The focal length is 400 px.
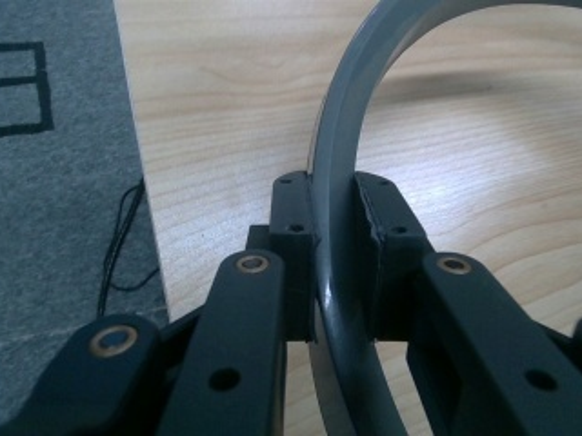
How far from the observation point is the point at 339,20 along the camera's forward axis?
0.674 ft

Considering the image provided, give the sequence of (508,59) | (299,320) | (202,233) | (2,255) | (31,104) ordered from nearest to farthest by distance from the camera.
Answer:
(299,320) < (202,233) < (508,59) < (2,255) < (31,104)

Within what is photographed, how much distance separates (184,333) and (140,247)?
0.743m

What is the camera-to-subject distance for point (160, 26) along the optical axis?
18.6cm

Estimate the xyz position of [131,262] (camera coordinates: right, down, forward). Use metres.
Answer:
(-0.299, 0.084, 0.755)

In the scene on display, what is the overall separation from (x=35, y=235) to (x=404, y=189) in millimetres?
766

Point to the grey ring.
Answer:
(350, 137)

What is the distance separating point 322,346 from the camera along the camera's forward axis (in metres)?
0.086

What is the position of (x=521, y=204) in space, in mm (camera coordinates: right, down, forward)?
(115, -7, 191)

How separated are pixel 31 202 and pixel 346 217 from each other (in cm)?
82.7

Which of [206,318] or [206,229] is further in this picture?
[206,229]

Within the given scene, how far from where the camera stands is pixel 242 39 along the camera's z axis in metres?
0.192

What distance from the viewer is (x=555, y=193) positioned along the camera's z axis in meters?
0.196

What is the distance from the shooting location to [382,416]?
79 millimetres

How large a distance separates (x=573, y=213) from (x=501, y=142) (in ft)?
0.169

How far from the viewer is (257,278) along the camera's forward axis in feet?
0.237

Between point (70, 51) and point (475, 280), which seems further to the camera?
point (70, 51)

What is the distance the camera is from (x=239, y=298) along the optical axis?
6.7cm
